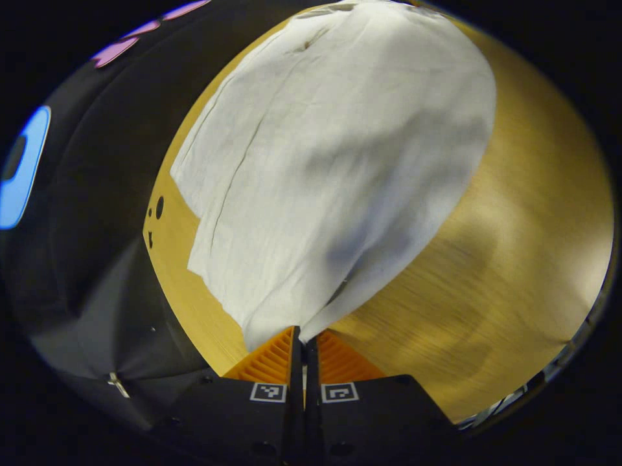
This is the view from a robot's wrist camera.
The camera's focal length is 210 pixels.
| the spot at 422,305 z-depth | 10.5 cm. |
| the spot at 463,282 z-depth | 9.3 cm. |
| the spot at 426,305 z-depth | 10.4 cm. |
